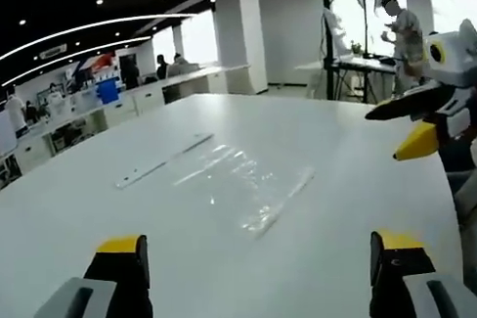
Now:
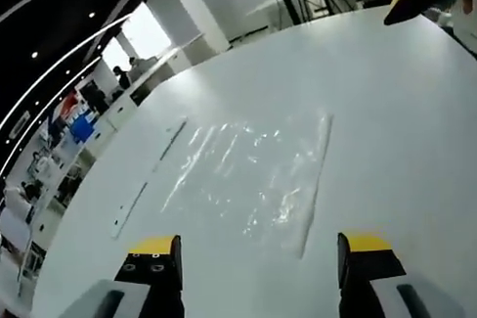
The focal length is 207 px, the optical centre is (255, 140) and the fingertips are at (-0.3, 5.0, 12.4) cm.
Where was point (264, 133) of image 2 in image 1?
[263, 167]
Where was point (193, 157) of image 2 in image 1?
[210, 161]
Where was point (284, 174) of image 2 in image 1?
[266, 195]
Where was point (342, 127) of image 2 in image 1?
[318, 183]
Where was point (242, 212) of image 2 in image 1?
[230, 206]
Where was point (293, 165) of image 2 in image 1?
[274, 192]
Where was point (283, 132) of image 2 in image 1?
[277, 171]
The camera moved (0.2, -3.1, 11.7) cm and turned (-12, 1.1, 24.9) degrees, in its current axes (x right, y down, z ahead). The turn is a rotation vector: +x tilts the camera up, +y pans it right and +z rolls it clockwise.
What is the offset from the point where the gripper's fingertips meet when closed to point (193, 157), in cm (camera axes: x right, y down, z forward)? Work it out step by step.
Same point in image 1: (210, 161)
Lens distortion: too large to triangulate
Depth ≈ 33.2 cm
Right of the camera ≈ -10.4 cm
Down from the camera ≈ 2.8 cm
From the fingertips = (right, down, depth) - fingertips = (-10.4, 2.8, 33.2) - (-0.3, 5.0, 12.4) = (-10.1, -2.2, 20.8) cm
Is that point where the fingertips would close? no
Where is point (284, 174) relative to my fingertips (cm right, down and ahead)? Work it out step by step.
Same point in image 1: (266, 195)
Lens distortion: small
Corrected for the turn = (266, 195) rotated by (12, -1.1, -24.9) degrees = (274, 143)
Shift in y = 143 - 174 = -31 px
Pixels from centre = 143 - 140 = 3 px
Depth = (focal length · move down - pixels from centre · move ahead) / shift = (207 · (-3.1) - 3 · 11.7) / (-31) = (-641.7 - 35.1) / (-31) = -676.8 / (-31) = 21.8 cm
Right of the camera = (x - centre x) · depth / focal length = (284 - 255) · 21.8 / 207 = 3.1 cm
Down from the camera = (y - centre y) · depth / focal length = (174 - 140) · 21.8 / 207 = 3.6 cm
From the fingertips = (right, down, depth) - fingertips = (3.1, 3.6, 21.8) - (-0.3, 5.0, 12.4) = (3.4, -1.4, 9.4) cm
Is that point where the fingertips would close? no
